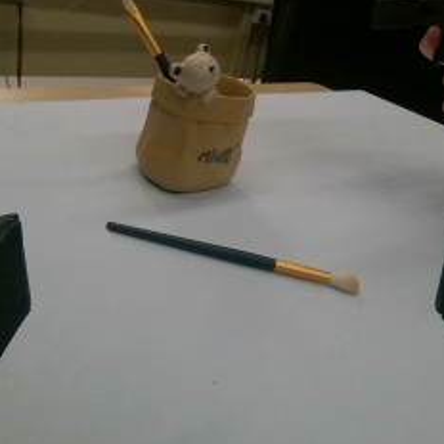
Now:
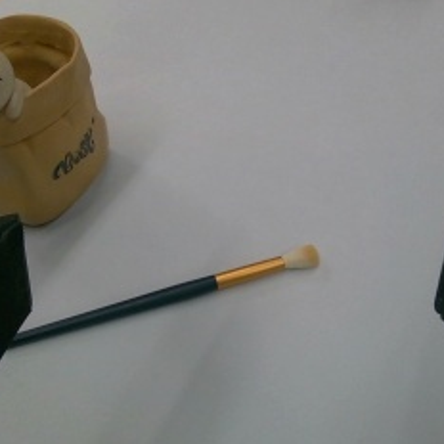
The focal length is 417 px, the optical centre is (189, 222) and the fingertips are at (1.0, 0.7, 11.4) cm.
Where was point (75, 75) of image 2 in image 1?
[245, 106]
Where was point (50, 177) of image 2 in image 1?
[196, 156]
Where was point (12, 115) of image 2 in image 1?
[204, 100]
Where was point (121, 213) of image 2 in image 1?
[224, 210]
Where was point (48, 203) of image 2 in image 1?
[184, 176]
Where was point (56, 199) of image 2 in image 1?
[189, 178]
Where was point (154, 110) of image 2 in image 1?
[272, 177]
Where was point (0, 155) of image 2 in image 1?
[180, 123]
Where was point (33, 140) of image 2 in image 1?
[203, 125]
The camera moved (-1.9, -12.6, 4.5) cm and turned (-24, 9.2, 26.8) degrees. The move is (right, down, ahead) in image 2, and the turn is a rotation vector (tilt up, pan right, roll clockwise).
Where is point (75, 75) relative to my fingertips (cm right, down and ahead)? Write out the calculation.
Same point in image 1: (245, 106)
Lens distortion: small
Without the rotation = (245, 106) rotated by (24, -9.2, -26.8) degrees = (64, -116)
Disparity in y = -116 − 75 = -191 px
Pixels from centre = -116 − 222 = -338 px
Depth = (focal length × move down − pixels from centre × move ahead) ÷ disparity = (417 × (-12.6) − (-338) × 4.5) ÷ (-191) = (-5254.2 − (-1521)) ÷ (-191) = -3733.2 ÷ (-191) = 19.5 cm
Right of the camera = (x − centre x) × depth ÷ focal length = (75 − 189) × 19.5 ÷ 417 = -5.3 cm
Down from the camera = (y − centre y) × depth ÷ focal length = (75 − 222) × 19.5 ÷ 417 = -6.9 cm
Offset = (right, down, depth) − fingertips = (-5.3, -6.9, 19.5) − (1.0, 0.7, 11.4) = (-6.3, -7.6, 8.1) cm
Between the fingers? no
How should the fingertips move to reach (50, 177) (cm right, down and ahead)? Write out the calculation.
Same point in image 1: (196, 156)
Lens distortion: small
Without the rotation = (196, 156) rotated by (24, -9.2, -26.8) degrees = (43, -22)
Disparity in y = -22 − 177 = -199 px
Pixels from centre = -22 − 222 = -244 px
Depth = (focal length × move down − pixels from centre × move ahead) ÷ disparity = (417 × (-12.6) − (-244) × 4.5) ÷ (-199) = (-5254.2 − (-1098)) ÷ (-199) = -4156.2 ÷ (-199) = 20.9 cm
Right of the camera = (x − centre x) × depth ÷ focal length = (50 − 189) × 20.9 ÷ 417 = -7.0 cm
Down from the camera = (y − centre y) × depth ÷ focal length = (177 − 222) × 20.9 ÷ 417 = -2.3 cm
Offset = (right, down, depth) − fingertips = (-7.0, -2.3, 20.9) − (1.0, 0.7, 11.4) = (-8.0, -3.0, 9.5) cm
Between the fingers? no
